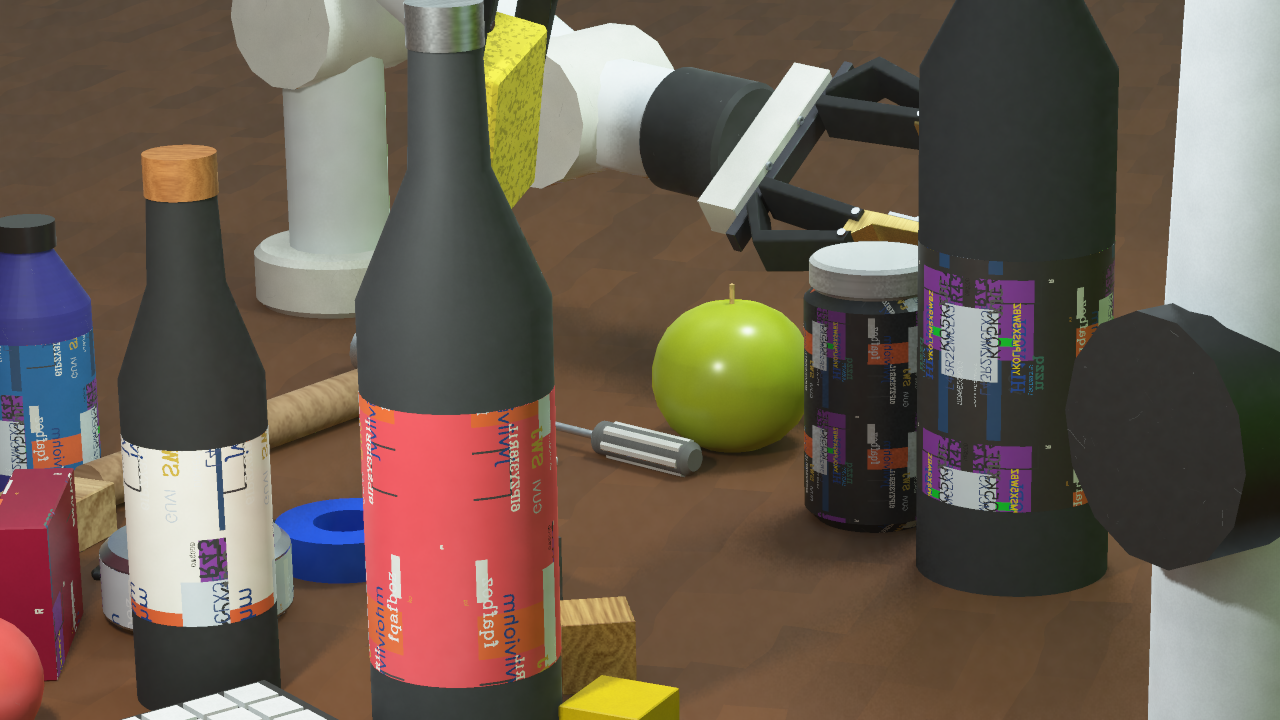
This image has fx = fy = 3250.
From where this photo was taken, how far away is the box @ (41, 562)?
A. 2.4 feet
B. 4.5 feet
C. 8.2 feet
B
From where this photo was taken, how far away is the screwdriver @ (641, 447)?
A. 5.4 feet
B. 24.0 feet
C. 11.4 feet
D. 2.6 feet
A
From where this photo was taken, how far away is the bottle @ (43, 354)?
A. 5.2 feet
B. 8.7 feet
A
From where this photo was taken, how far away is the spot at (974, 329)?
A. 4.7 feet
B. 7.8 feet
A
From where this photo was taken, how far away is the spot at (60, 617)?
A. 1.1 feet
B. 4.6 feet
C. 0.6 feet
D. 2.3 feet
B
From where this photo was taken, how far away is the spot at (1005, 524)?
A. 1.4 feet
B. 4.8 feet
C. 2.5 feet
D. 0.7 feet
B
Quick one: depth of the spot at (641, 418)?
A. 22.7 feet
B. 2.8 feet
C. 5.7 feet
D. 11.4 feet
C
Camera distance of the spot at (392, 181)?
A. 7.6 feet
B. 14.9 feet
A
